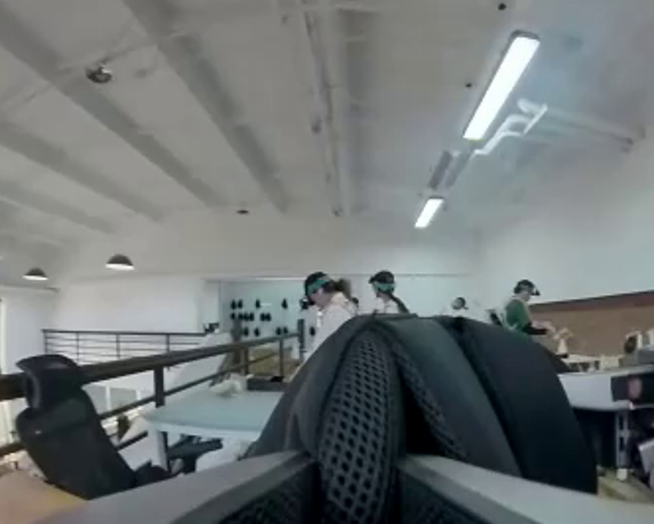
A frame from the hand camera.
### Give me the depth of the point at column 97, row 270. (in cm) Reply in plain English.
The point at column 97, row 270 sits 631.1 centimetres from the camera.

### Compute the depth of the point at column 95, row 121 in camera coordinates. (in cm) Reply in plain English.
Relative to the camera, the point at column 95, row 121 sits at a depth of 321.7 centimetres.

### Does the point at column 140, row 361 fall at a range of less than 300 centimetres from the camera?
yes

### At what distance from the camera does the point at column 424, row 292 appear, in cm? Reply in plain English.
The point at column 424, row 292 appears at a camera distance of 574.9 centimetres.

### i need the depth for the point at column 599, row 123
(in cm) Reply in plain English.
The camera is separated from the point at column 599, row 123 by 190.7 centimetres.

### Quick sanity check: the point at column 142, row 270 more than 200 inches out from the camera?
yes

